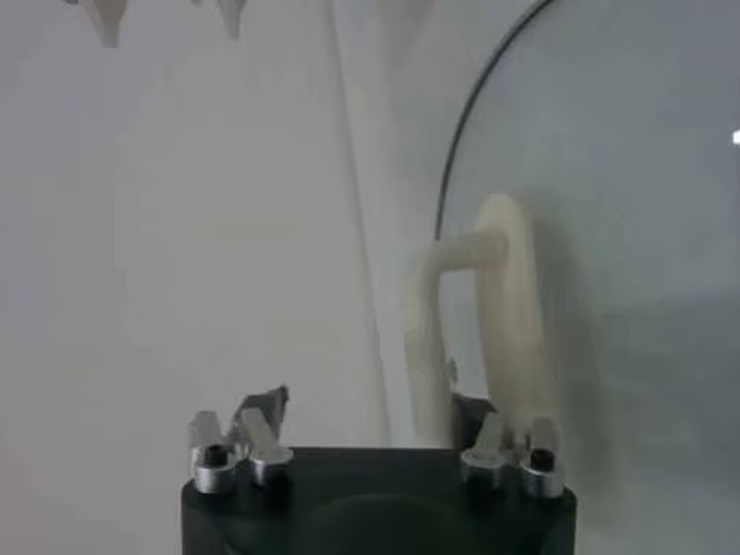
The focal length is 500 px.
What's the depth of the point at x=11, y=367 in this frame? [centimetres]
46.8
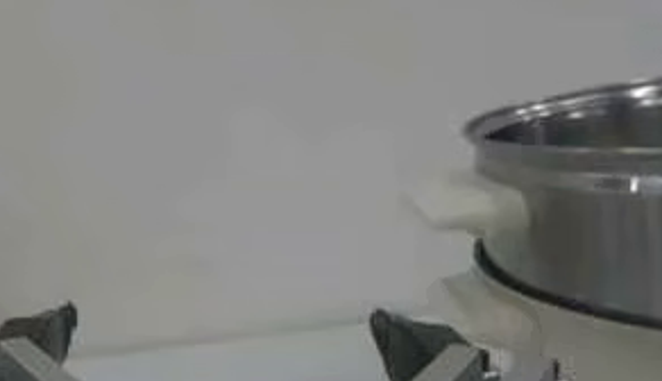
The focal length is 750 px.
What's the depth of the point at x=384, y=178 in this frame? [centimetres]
75.3
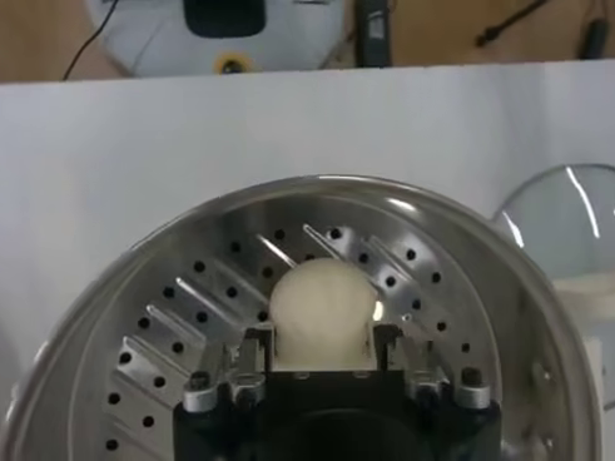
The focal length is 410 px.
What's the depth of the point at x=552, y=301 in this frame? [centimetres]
21.2
